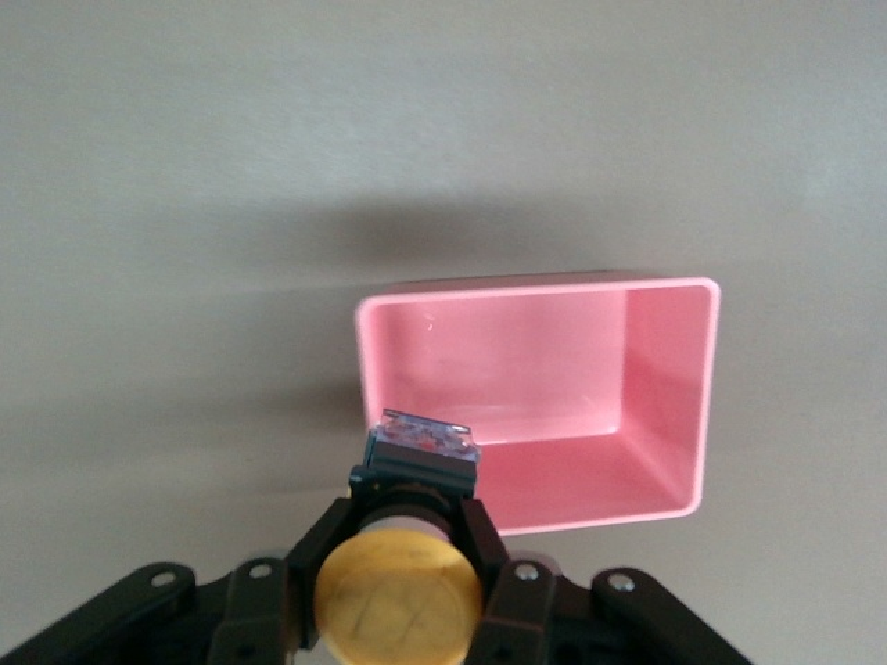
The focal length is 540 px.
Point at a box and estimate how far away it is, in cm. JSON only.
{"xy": [577, 374], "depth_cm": 29.5}
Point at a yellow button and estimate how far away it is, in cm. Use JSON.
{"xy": [395, 592], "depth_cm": 11.5}
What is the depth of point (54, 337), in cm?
26.2
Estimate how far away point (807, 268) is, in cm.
29.7
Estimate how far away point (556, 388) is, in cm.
29.6
